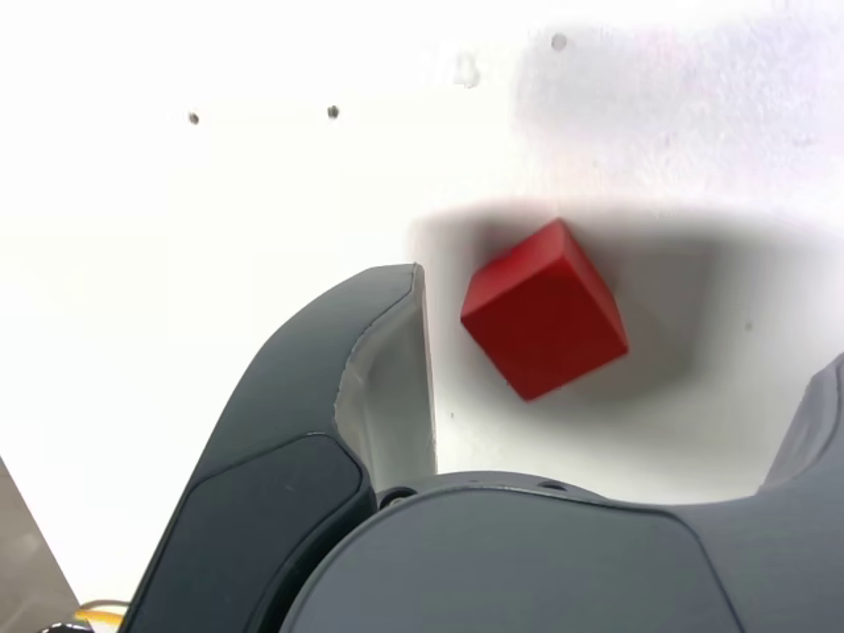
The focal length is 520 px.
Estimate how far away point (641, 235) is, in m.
0.182
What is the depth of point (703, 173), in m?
0.168
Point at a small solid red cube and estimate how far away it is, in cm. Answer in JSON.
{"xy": [541, 310], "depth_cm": 16.0}
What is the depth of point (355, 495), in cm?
6.6
